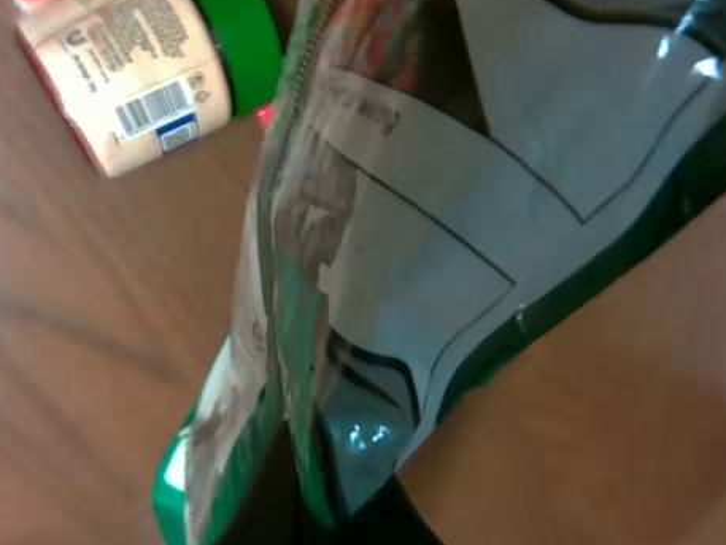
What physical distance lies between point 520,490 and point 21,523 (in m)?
0.40

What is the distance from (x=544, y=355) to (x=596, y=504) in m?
0.23

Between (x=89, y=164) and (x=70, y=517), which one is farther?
(x=70, y=517)

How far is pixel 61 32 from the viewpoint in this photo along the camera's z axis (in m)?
0.16

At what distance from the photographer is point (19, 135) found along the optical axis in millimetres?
212

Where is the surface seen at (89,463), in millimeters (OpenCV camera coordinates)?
(-152, 106, 271)

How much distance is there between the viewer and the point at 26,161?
216 millimetres

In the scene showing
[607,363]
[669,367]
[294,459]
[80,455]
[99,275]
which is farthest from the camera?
[669,367]

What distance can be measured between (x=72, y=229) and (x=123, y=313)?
5.0 centimetres

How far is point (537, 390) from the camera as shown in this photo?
44.5 centimetres

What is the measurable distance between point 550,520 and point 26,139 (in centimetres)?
53.8

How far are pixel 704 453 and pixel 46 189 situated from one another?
721 mm

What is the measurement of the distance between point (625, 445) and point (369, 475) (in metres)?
0.56

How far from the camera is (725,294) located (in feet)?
1.79

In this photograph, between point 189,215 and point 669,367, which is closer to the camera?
point 189,215

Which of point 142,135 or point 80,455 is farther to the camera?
point 80,455

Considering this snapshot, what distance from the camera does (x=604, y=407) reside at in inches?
19.75

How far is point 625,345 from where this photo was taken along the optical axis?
48.6 centimetres

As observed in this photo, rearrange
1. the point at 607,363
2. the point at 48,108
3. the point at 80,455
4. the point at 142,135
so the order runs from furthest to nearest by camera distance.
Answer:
the point at 607,363 > the point at 80,455 > the point at 48,108 > the point at 142,135

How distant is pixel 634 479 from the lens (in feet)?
1.88

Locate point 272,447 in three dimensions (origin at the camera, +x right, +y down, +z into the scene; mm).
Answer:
(-14, 26, 75)

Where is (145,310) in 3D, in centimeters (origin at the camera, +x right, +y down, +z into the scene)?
(-11.5, 2.0, 26.2)

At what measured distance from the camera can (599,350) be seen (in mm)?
470
